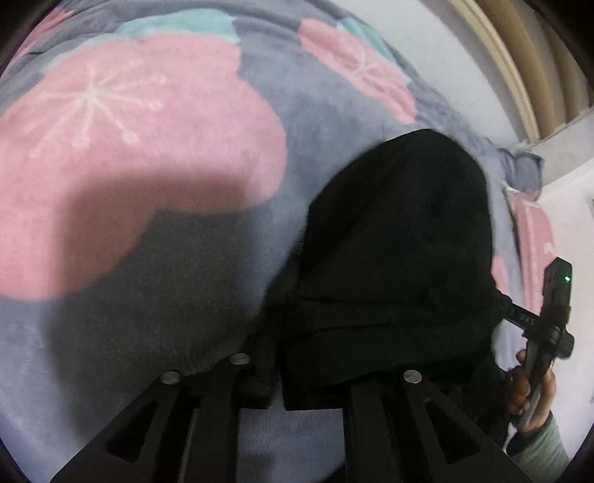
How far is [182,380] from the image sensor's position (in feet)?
0.220

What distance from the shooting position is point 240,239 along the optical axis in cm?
9.4

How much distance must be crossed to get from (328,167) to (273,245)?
0.200ft

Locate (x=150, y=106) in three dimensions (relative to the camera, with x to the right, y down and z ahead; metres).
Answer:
(-0.068, -0.071, 0.078)

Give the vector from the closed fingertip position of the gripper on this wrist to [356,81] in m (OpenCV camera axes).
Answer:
(0.067, -0.213, 0.051)

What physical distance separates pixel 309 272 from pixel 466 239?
8.7cm

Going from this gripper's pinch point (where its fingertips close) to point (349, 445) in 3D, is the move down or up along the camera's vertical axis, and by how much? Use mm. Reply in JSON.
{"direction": "down", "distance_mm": 18}

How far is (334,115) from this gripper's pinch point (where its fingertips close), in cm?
14.0

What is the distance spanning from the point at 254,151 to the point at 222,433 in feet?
0.375

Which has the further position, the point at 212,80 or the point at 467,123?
the point at 467,123

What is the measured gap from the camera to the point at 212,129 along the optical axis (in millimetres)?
94

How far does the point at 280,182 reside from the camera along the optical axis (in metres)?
0.108

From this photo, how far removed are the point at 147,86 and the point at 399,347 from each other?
0.171 meters

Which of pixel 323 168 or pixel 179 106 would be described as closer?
pixel 179 106

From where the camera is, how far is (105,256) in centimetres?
6.4

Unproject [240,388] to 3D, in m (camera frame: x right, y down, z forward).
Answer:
(-0.018, 0.046, 0.067)

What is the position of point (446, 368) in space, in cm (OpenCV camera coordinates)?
(7.0, 5.1, 7.6)

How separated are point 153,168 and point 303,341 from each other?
9.2 centimetres

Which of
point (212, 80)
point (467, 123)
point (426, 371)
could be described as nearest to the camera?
point (426, 371)

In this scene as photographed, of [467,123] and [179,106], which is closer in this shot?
[179,106]

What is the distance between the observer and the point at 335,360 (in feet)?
0.244

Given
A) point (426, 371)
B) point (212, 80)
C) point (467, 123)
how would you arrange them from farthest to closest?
point (467, 123)
point (212, 80)
point (426, 371)

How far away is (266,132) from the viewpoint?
0.110 metres

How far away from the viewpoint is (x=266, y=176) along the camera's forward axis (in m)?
0.105

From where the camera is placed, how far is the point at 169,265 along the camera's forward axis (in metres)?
0.077

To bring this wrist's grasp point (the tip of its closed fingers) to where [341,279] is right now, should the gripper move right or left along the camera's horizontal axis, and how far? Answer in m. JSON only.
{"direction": "right", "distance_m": 0.022}

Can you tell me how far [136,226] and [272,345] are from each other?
0.230 feet
